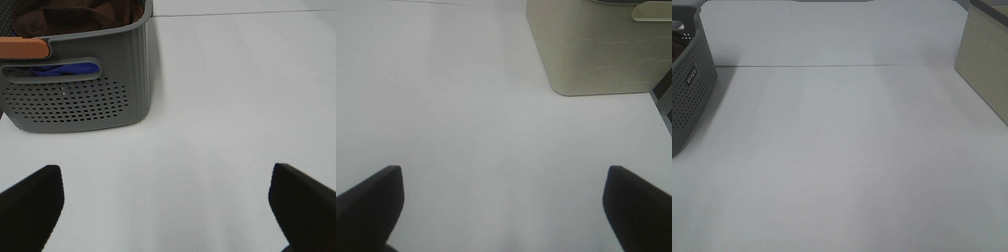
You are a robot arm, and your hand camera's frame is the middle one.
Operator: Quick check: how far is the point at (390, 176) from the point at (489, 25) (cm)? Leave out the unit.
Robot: 57
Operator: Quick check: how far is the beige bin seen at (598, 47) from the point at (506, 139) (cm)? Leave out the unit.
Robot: 20
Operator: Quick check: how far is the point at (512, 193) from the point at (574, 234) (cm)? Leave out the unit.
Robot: 9
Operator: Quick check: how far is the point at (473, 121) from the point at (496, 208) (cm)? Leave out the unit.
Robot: 15
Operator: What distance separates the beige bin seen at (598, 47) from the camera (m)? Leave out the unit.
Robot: 0.40
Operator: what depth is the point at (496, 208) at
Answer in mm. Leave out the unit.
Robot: 351
